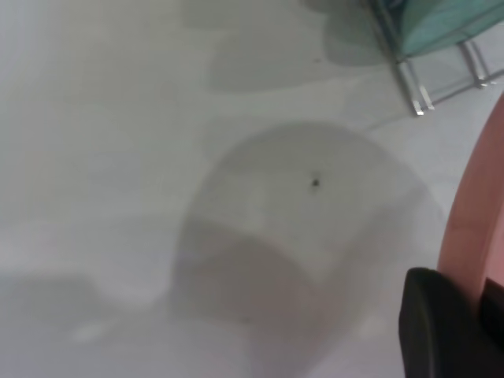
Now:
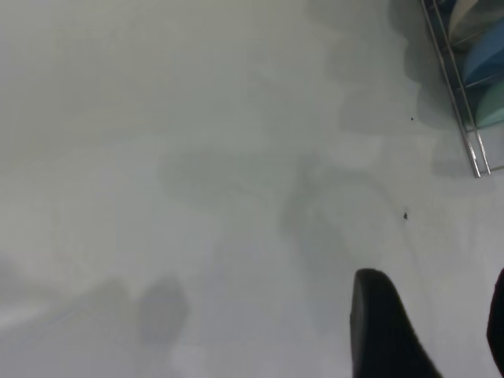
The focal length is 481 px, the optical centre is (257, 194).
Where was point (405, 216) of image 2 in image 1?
[315, 183]
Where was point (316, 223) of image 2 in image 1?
[183, 215]
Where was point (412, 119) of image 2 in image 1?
[317, 60]
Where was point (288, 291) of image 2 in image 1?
[146, 309]
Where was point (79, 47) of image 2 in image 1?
out of view
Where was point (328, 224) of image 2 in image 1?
[202, 213]
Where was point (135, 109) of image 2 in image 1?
out of view
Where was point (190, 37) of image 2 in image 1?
out of view
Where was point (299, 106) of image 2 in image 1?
[143, 71]
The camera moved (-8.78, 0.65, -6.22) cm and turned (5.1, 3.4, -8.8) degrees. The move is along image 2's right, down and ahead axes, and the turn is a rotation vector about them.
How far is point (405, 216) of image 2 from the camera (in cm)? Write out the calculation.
Same point in image 1: (315, 183)
Lens distortion: small
Corrected for the turn = (315, 183) rotated by (-5.1, -3.4, 8.8) degrees = (284, 232)
Shift in x = 284 - 405 = -121 px
Pixels from centre = 284 - 257 = 27 px
Depth = (focal length * move right - pixels from centre * move ahead) / shift = (481 * (-8.78) - 27 * (-6.22)) / (-121) = (-4223.18 - (-167.94)) / (-121) = -4055.24 / (-121) = 33.5 cm
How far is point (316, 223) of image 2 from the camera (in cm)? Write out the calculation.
Same point in image 1: (183, 215)
Lens distortion: small
Corrected for the turn = (183, 215) rotated by (-5.1, -3.4, 8.8) degrees = (147, 244)
Shift in x = 147 - 316 = -169 px
Pixels from centre = 147 - 257 = -110 px
Depth = (focal length * move right - pixels from centre * move ahead) / shift = (481 * (-8.78) - (-110) * (-6.22)) / (-169) = (-4223.18 - 684.2) / (-169) = -4907.38 / (-169) = 29.0 cm
